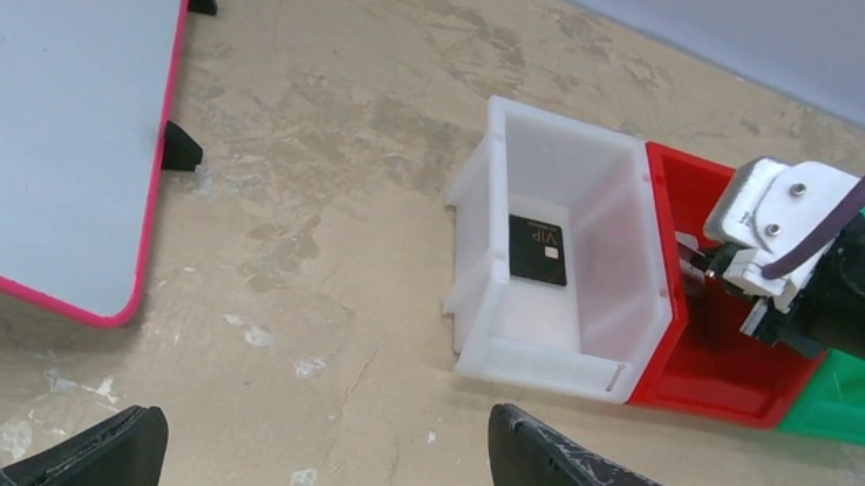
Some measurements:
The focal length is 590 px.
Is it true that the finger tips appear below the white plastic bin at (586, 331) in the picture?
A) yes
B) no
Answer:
A
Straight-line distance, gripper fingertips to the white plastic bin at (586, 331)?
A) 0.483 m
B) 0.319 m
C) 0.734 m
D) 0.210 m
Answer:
B
